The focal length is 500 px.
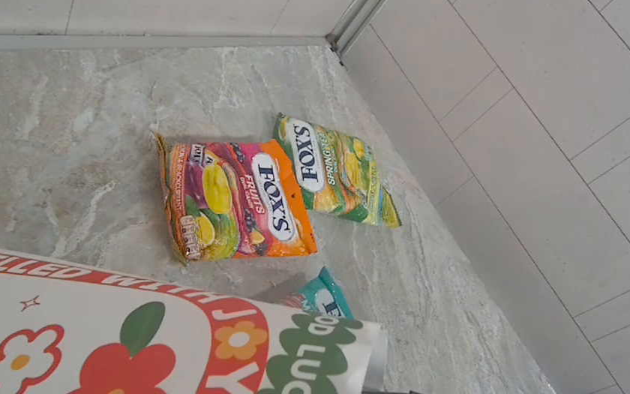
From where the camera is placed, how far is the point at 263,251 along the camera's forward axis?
1.717ft

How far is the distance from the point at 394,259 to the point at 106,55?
0.413 metres

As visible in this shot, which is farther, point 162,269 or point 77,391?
point 162,269

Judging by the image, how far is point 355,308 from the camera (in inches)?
22.36

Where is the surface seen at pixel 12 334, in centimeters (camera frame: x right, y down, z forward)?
(-11.5, 4.8, 19.0)

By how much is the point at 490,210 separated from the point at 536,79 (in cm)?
19.6

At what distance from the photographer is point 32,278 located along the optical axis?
21.5cm

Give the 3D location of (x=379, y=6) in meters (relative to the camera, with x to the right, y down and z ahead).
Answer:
(0.107, -0.300, 0.848)

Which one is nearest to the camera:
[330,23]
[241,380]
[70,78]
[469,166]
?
[241,380]

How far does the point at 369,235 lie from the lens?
64.8 cm

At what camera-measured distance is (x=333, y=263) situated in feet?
1.932

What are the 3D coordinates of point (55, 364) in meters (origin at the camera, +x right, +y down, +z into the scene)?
(-0.089, 0.054, 0.173)

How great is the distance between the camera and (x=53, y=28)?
547 millimetres

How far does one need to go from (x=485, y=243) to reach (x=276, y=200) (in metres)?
0.402

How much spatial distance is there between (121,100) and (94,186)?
0.112 m

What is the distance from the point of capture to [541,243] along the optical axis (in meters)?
0.743

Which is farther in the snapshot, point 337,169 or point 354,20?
point 354,20

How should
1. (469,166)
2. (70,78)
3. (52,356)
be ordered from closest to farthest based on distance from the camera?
(52,356) → (70,78) → (469,166)

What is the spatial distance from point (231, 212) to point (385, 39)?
481 mm

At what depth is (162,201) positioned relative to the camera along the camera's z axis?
1.639ft

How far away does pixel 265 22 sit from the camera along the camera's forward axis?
763 millimetres

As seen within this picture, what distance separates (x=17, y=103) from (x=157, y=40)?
0.644 ft
